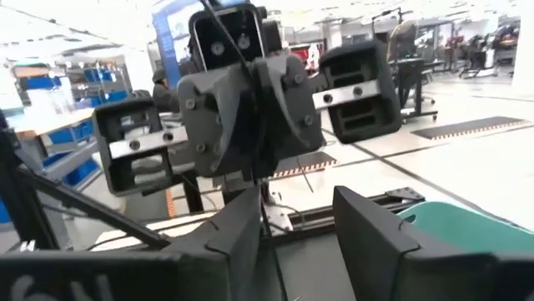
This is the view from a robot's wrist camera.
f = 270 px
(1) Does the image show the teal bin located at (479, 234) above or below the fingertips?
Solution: The teal bin located at (479, 234) appears below the fingertips in the image.
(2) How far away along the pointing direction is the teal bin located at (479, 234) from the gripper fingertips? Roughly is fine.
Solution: The teal bin located at (479, 234) is 24 cm ahead.
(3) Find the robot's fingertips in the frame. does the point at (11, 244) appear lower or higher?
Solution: In the frame, the point at (11, 244) appears lower than the robot's fingertips.
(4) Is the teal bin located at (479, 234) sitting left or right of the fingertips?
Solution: Right, no doubt.
